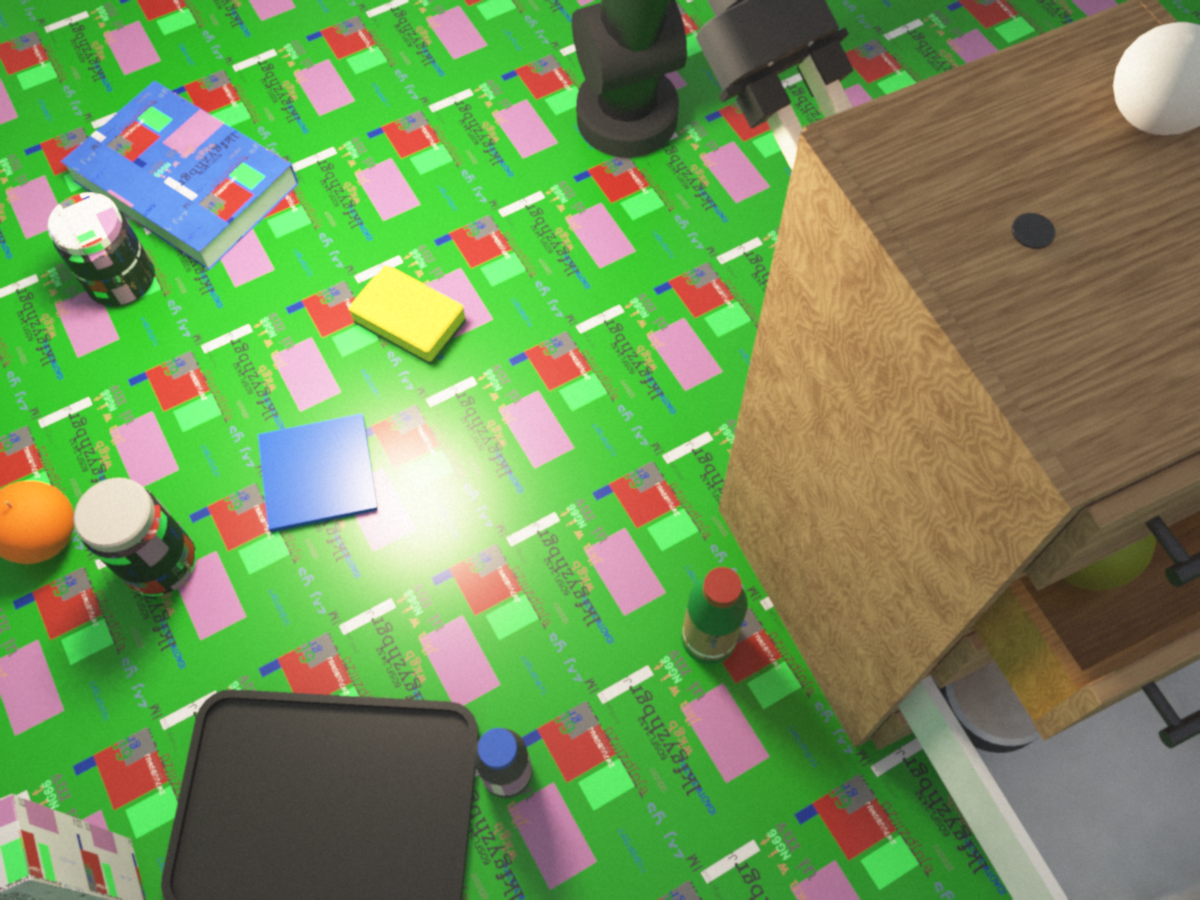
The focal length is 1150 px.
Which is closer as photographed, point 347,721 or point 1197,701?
point 1197,701

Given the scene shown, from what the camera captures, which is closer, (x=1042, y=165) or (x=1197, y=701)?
(x=1042, y=165)

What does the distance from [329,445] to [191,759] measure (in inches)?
12.34

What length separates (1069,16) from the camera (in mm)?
1382

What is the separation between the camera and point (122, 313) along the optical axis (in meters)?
1.202

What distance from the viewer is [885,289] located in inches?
24.20

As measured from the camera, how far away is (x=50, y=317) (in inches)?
47.25

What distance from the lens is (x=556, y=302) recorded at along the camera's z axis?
47.44 inches

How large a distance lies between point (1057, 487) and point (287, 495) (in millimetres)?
759

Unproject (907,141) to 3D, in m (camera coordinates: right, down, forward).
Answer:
(0.168, -0.169, 0.631)

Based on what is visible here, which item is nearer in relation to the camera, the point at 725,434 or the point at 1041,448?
the point at 1041,448

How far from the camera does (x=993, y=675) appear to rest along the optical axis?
2.870ft

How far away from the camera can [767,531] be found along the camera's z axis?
38.67 inches

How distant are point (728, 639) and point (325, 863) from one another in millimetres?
383

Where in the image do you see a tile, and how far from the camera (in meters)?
(317, 473), 1.109 meters

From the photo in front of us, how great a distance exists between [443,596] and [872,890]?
447 millimetres

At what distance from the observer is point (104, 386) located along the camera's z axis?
3.816 feet

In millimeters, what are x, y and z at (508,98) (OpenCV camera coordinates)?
(-106, -405, 1330)
